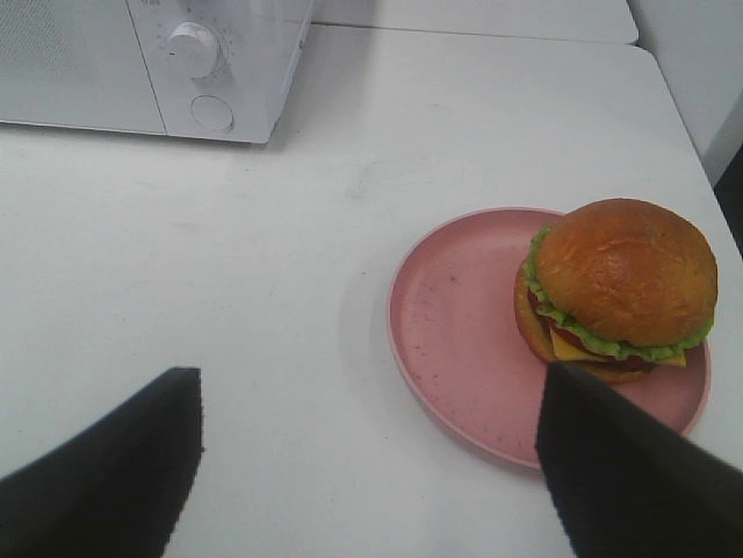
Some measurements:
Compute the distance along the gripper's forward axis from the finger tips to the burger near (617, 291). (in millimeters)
208
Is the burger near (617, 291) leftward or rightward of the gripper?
right
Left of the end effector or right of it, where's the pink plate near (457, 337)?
right
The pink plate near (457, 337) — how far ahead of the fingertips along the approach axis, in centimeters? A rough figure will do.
26
